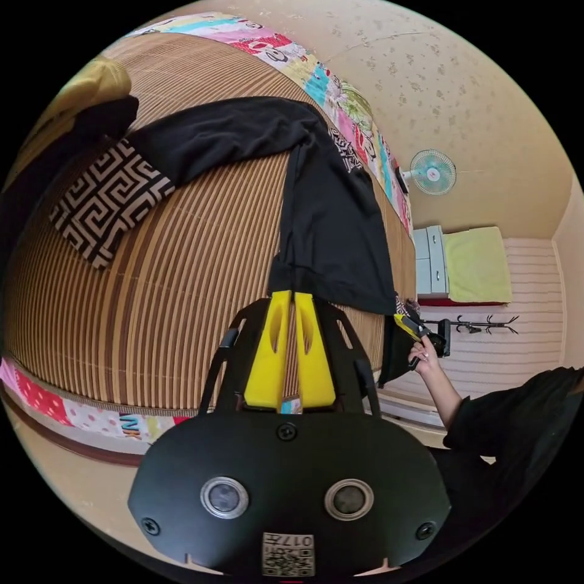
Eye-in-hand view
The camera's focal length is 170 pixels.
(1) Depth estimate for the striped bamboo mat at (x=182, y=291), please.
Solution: The distance from the camera to the striped bamboo mat at (x=182, y=291) is 20.6 centimeters.
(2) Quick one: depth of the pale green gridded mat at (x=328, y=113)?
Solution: No pale green gridded mat in view, so I can't say.
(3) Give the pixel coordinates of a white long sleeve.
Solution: There isn't a white long sleeve in this view.
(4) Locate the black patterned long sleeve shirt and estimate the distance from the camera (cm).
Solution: (x=329, y=224), 41.9 centimeters
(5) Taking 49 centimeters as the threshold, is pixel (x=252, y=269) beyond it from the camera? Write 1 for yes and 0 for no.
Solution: 0
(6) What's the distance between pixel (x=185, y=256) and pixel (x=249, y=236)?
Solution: A straight line from pixel (x=185, y=256) to pixel (x=249, y=236) would be 11.0 centimeters long.
